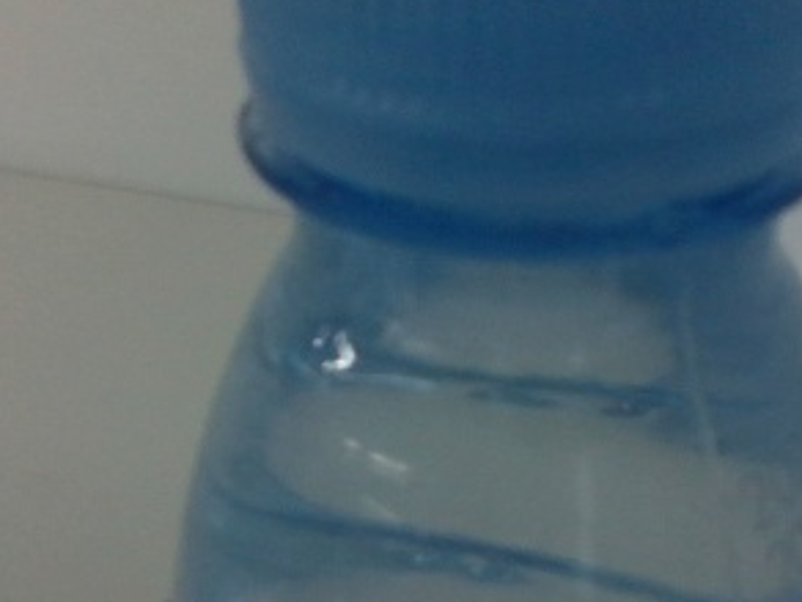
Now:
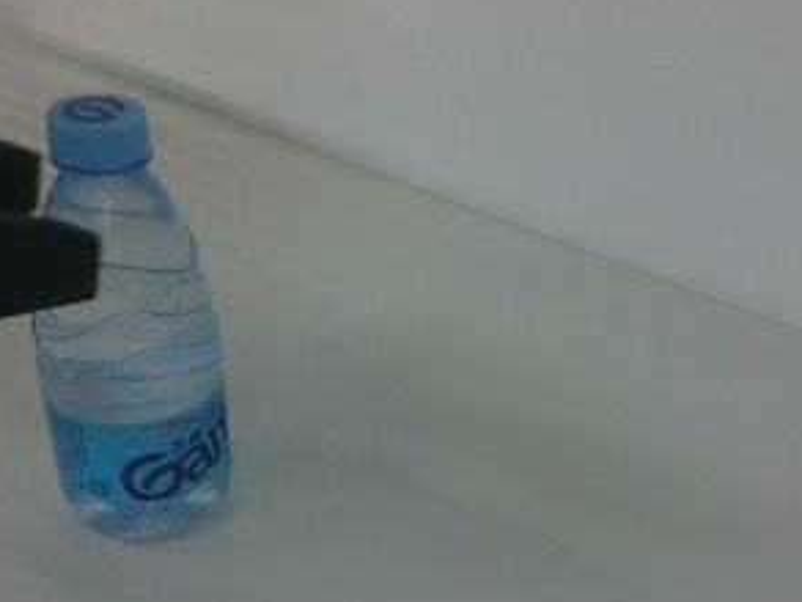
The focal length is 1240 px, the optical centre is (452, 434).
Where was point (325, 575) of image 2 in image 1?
out of view
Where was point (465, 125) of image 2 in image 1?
out of view
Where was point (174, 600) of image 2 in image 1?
out of view
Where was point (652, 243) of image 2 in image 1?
[42, 121]
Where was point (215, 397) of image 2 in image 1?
out of view
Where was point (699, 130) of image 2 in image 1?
out of view
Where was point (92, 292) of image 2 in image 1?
moved
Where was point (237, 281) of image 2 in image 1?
out of view
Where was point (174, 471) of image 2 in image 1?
out of view
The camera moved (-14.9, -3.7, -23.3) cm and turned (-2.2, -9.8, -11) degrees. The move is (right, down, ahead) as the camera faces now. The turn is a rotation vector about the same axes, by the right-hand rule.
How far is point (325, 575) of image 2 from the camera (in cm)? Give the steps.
Match in image 1: out of view, so can't triangulate
Depth by eye ≈ 49.1 cm
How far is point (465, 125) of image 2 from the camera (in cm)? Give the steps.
Match in image 1: out of view, so can't triangulate
Depth by eye ≈ 69.5 cm
